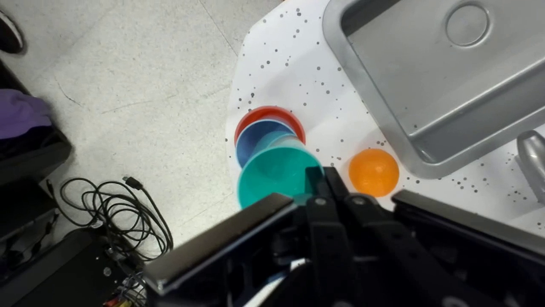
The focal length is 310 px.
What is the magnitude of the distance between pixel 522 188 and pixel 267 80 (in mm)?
244

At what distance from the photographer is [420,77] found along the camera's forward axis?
32.3 centimetres

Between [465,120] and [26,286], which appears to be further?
[26,286]

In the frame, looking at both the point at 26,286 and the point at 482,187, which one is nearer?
the point at 482,187

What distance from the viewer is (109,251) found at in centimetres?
95.7

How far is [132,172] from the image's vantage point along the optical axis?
0.952 meters

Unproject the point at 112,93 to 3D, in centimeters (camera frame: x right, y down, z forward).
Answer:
(-45.2, -17.1, 88.8)

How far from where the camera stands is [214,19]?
80.2 cm

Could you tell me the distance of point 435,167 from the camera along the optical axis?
10.88 inches

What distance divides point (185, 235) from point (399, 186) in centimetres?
83.9

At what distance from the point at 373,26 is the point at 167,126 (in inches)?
27.85

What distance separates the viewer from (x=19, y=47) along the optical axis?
0.880 meters

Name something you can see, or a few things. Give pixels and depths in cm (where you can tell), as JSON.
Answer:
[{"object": "orange ball", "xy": [374, 172], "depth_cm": 25.8}, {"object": "blue cup", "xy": [251, 140], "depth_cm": 23.4}, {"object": "teal cup", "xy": [268, 177]}, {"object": "sink", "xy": [408, 85], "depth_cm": 32.6}, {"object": "red cup", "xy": [268, 111], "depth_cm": 25.2}]

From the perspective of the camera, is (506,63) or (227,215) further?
(227,215)

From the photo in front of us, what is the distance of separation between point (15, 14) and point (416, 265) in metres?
1.151

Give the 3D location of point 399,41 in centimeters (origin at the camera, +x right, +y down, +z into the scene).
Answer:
(13.0, -11.4, 31.9)

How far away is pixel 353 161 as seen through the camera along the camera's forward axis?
276mm

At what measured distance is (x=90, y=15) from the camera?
0.836 meters
